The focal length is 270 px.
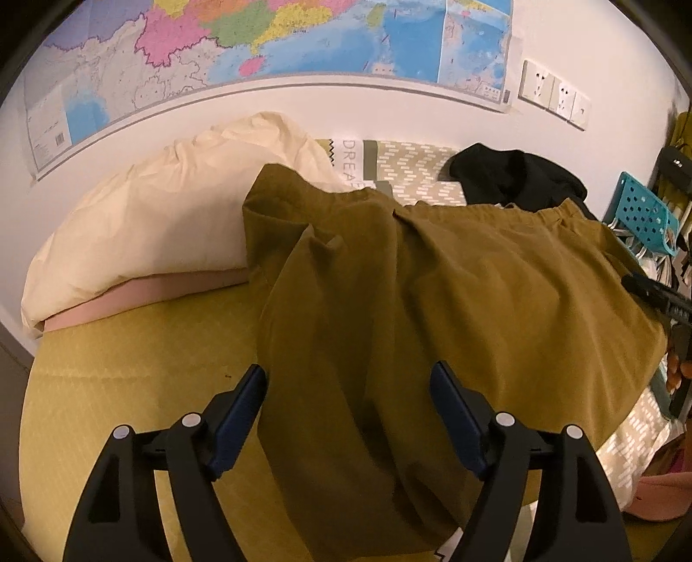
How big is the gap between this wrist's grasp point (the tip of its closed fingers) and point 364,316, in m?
0.025

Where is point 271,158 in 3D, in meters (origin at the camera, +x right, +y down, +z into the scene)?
(-0.078, -0.142, 0.245)

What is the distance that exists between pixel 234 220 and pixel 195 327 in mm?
89

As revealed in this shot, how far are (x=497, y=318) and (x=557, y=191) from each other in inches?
16.32

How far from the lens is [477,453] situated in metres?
0.061

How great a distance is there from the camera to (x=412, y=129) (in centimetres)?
37.7

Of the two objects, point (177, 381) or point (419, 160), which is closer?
point (177, 381)

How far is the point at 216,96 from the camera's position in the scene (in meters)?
0.277

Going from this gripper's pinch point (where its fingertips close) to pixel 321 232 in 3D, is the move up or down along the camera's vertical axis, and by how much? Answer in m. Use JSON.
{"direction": "up", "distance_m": 0.075}

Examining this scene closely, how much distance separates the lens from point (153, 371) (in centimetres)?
15.7

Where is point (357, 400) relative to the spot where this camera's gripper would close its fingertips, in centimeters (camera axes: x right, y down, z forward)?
(0.5, 1.3, -1.8)

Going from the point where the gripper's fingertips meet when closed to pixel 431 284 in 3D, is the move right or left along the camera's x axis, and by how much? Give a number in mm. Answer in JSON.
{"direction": "right", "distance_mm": 50}

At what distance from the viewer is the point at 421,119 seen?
36.3 cm

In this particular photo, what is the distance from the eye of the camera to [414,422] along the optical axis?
10.5 cm

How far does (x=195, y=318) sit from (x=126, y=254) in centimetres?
8.2

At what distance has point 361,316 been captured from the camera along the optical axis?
135 millimetres

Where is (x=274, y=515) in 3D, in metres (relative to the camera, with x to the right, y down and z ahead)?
(-0.040, 0.125, 0.107)

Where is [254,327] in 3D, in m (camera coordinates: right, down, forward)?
(-0.067, 0.025, 0.186)

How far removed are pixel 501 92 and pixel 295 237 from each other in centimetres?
47.2

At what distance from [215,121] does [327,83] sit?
179 mm

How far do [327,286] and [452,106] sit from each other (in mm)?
419

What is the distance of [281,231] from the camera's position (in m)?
0.167

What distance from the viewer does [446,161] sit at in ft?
1.311

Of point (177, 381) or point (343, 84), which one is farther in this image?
point (343, 84)

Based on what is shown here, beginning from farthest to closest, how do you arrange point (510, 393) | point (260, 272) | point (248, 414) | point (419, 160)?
point (419, 160), point (260, 272), point (510, 393), point (248, 414)

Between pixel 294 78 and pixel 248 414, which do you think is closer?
pixel 248 414

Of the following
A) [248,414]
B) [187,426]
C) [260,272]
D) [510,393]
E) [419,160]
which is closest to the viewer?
[187,426]
